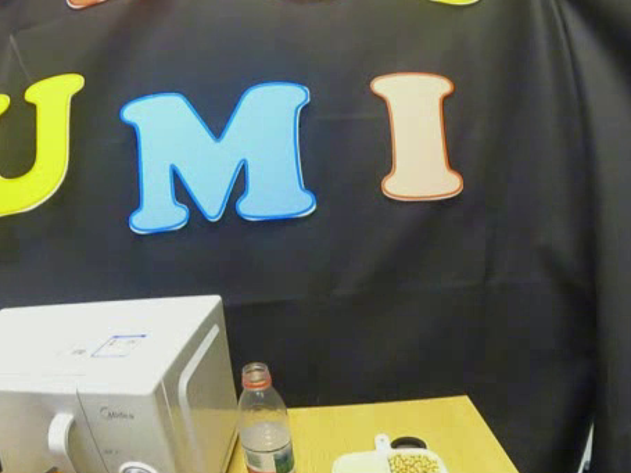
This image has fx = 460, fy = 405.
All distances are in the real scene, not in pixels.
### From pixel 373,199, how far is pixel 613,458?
~0.696 m

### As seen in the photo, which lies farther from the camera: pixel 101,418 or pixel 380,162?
pixel 380,162

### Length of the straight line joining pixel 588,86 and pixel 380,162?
~0.449 m

